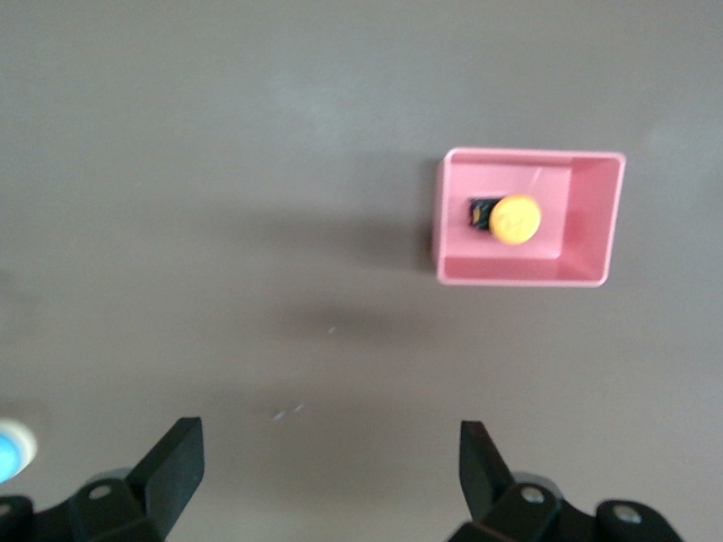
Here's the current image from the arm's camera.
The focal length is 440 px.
Assess: does a 10 inches forward motion of the gripper take the fingertips past the yellow button? Write 1 for yes and 0 for no. 1
Which sideways direction should the gripper take to line up with the pink bin at x=576, y=185? Right.
Which lateral direction should the yellow button be displaced in so that it is horizontally centred in the frame, the camera remaining stationary? Left.
In this image, which way should the gripper move vertically to get farther from the pink bin at x=576, y=185? Answer up or down. Down.
Would the fingertips overshoot the level of the pink bin at x=576, y=185 were the gripper moved 5 inches forward along its axis? Write 1 for yes and 0 for no. 0
